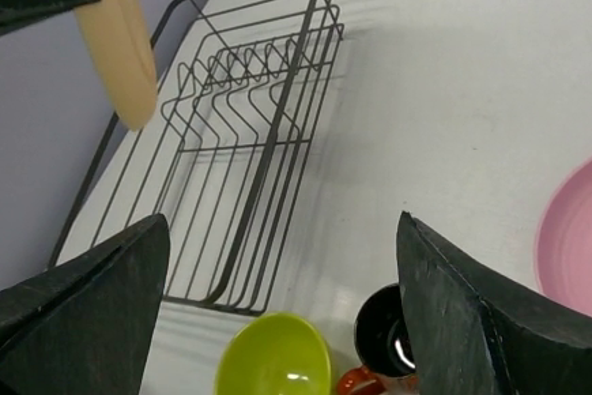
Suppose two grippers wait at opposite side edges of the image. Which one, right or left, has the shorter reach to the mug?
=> Right.
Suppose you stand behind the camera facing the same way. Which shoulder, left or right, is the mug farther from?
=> Left.
